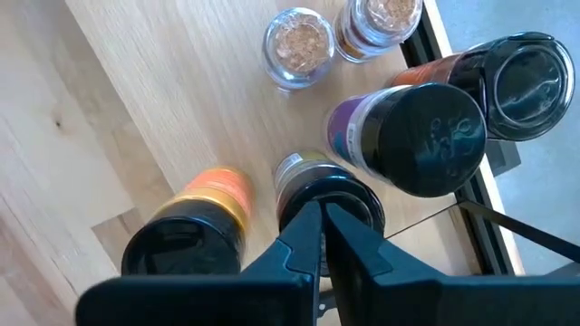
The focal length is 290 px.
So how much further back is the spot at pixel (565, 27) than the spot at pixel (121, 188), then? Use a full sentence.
The distance from the camera to the spot at pixel (565, 27) exceeds that to the spot at pixel (121, 188) by 81.6 centimetres.

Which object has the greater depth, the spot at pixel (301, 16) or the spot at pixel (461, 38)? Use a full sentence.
Of the pair the spot at pixel (301, 16) and the spot at pixel (461, 38), the one farther out is the spot at pixel (461, 38).

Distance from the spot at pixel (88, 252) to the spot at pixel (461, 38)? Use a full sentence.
The segment joining the spot at pixel (461, 38) and the spot at pixel (88, 252) has a length of 122.7 centimetres.

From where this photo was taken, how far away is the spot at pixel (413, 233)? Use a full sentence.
Seen from the camera, the spot at pixel (413, 233) lies at a depth of 28.5 centimetres.

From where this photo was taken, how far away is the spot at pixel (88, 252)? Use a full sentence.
The estimated depth of the spot at pixel (88, 252) from the camera is 25.9 centimetres.

